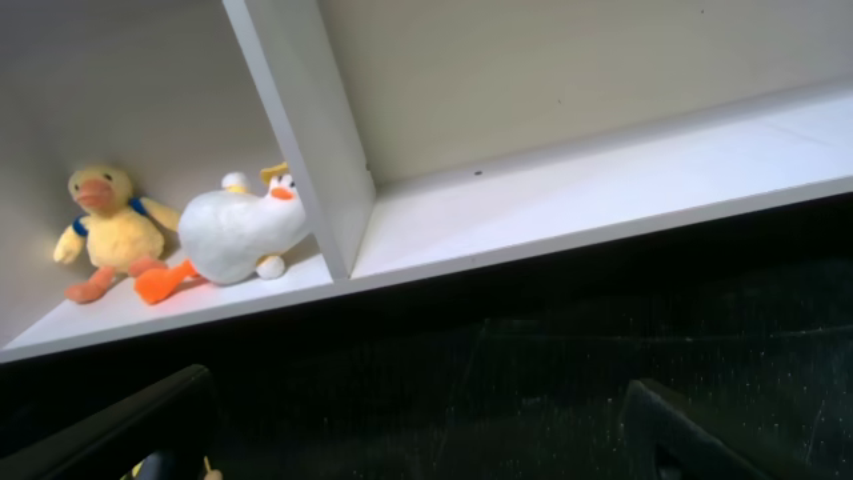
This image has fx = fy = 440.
Does the yellow plush duck at x=116, y=232 sit on the left-hand side of the gripper in this picture?
Yes

sideways offset the white duck at x=241, y=227 vs gripper
14.5 centimeters left

Identify whether the white divider at x=280, y=28 is left or right of the gripper in the image.
Left

How much approach distance remains between the fingertips and the yellow plush duck at x=116, y=232?
About 29.0 centimeters

How much more must the gripper move forward for its fingers to be level with the white divider at x=280, y=28?
About 25.2 centimeters

